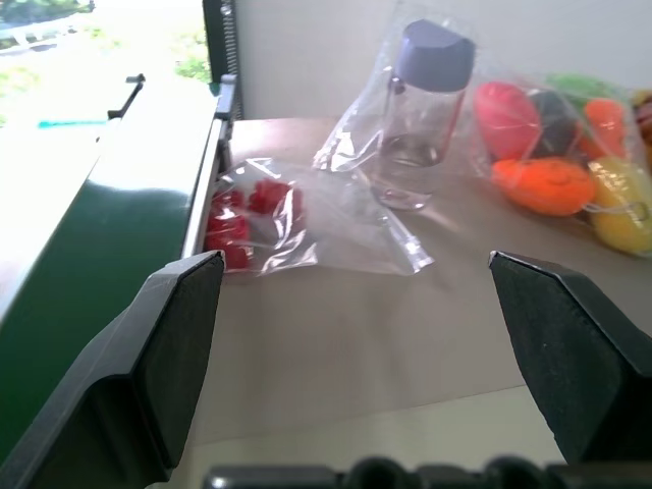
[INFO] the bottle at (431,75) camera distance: 31.0 centimetres
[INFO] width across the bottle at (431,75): 6.2 centimetres
